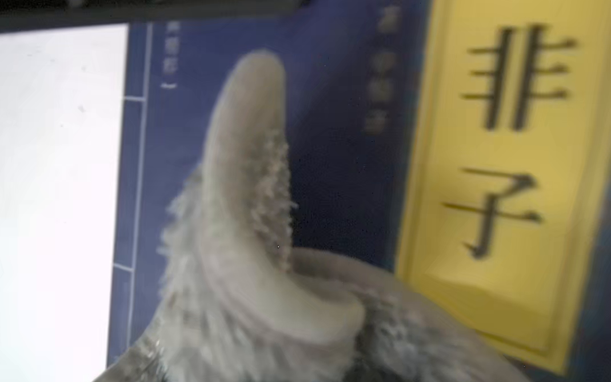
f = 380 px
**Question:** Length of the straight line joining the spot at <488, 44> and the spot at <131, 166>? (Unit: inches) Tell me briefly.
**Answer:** My estimate is 4.0 inches.

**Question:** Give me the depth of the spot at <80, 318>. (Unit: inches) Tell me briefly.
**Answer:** 5.2 inches.

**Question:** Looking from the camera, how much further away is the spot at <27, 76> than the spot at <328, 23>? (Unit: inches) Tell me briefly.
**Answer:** The spot at <27, 76> is farther by 1.8 inches.

